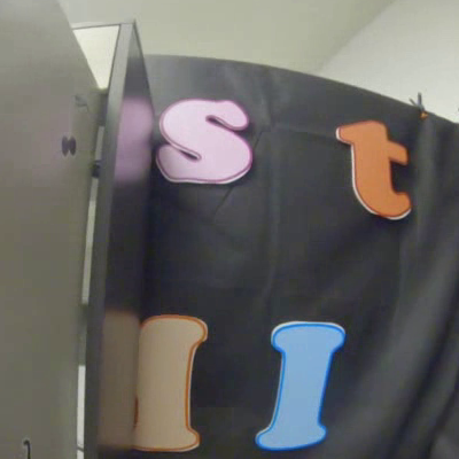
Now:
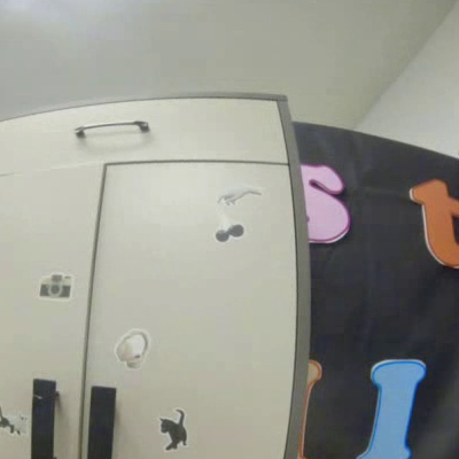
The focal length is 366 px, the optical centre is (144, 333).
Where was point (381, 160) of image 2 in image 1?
[304, 97]
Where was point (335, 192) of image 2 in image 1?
[237, 128]
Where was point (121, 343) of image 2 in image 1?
out of view
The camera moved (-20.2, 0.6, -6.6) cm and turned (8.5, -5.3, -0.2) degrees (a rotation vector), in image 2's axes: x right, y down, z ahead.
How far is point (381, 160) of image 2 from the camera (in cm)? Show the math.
In image 1: (304, 97)
Lens distortion: too large to triangulate
Depth ≈ 70.6 cm
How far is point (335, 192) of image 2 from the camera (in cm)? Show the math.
In image 1: (237, 128)
Lens distortion: too large to triangulate
Depth ≈ 72.2 cm
